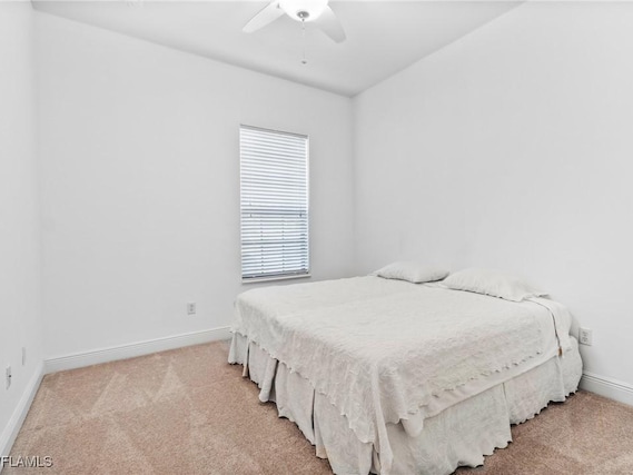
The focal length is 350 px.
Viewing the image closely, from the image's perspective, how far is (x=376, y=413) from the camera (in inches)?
55.6

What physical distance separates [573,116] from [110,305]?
3.92m

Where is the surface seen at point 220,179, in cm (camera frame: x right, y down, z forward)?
(-97, -59, 360)

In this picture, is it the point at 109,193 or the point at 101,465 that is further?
the point at 109,193

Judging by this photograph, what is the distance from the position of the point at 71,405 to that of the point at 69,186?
169 cm

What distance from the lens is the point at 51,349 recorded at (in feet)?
9.48

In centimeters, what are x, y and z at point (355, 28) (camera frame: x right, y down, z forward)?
(33, -177, 293)

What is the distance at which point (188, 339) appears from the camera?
11.3ft

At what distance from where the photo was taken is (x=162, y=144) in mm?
3311

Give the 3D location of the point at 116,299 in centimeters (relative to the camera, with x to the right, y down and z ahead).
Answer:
(-175, 55, 313)

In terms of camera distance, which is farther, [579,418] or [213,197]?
[213,197]

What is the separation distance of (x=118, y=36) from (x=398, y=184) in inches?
117

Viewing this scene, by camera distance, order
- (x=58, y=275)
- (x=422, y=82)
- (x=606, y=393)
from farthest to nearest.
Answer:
1. (x=422, y=82)
2. (x=58, y=275)
3. (x=606, y=393)

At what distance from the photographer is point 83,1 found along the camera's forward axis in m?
2.68

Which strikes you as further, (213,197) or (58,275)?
(213,197)

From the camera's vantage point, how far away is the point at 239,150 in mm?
3696

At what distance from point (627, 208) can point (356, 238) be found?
281 cm

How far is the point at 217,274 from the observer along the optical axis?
361 cm

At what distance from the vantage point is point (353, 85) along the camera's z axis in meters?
4.12

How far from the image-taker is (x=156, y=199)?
3284 mm

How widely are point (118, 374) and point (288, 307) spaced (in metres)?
1.55

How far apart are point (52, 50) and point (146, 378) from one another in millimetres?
2698

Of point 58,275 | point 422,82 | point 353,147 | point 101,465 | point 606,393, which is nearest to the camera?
point 101,465
